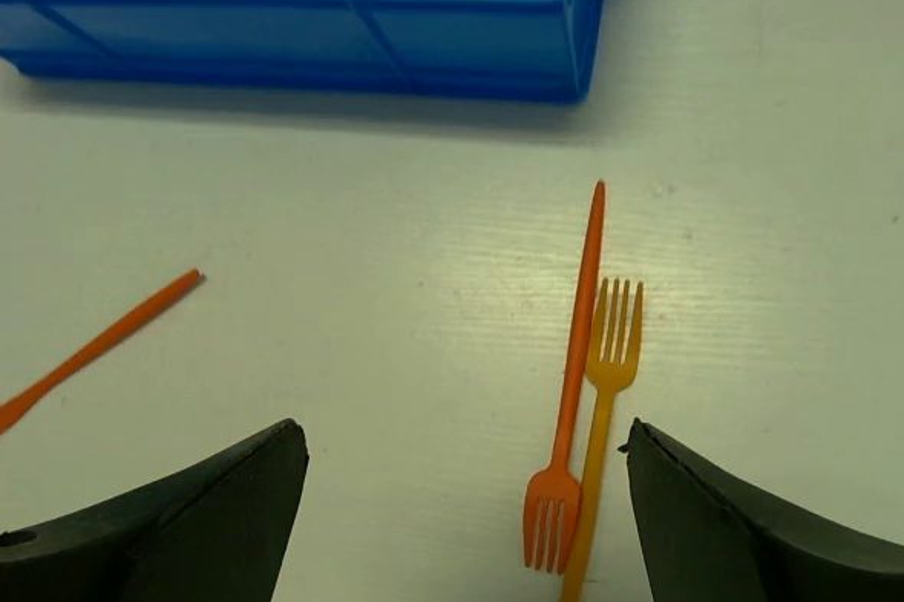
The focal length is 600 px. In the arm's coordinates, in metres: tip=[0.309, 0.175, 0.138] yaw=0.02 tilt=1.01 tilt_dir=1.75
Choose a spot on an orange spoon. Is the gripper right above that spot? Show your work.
Orange spoon: pixel (16, 408)
Where the gripper would land: (545, 435)
Gap right in the picture ~ -0.304 m
Gap up in the picture ~ 0.012 m
Picture right, in the arm's axes = (cos(yaw), sin(yaw)) = (cos(0.02), sin(0.02)) = (1.000, 0.020)
Picture up, in the arm's axes = (-sin(yaw), cos(yaw)) = (-0.020, 1.000)
Move = gap right * picture right + gap up * picture up = -0.304 * (1.000, 0.020) + 0.012 * (-0.020, 1.000) = (-0.304, 0.006) m
New position = tip + move = (0.309, 0.175) + (-0.304, 0.006) = (0.005, 0.181) m
Distance to move = sqrt((-0.304)**2 + 0.006**2) = 0.304 m
Lined up (within 0.02 m)? 0.304 >= 0.02, so no
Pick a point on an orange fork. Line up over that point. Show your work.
Orange fork: pixel (549, 500)
Where the gripper would land: (545, 435)
Gap right in the picture ~ 0.001 m
Gap up in the picture ~ -0.028 m
Picture right, in the arm's axes = (cos(yaw), sin(yaw)) = (cos(0.02), sin(0.02)) = (1.000, 0.020)
Picture up, in the arm's axes = (-sin(yaw), cos(yaw)) = (-0.020, 1.000)
Move = gap right * picture right + gap up * picture up = 0.001 * (1.000, 0.020) + (-0.028) * (-0.020, 1.000) = (0.002, -0.028) m
New position = tip + move = (0.309, 0.175) + (0.002, -0.028) = (0.311, 0.147) m
Distance to move = sqrt(0.002**2 + (-0.028)**2) = 0.028 m
Lined up before the move (within 0.02 m)? 0.028 >= 0.02, so no
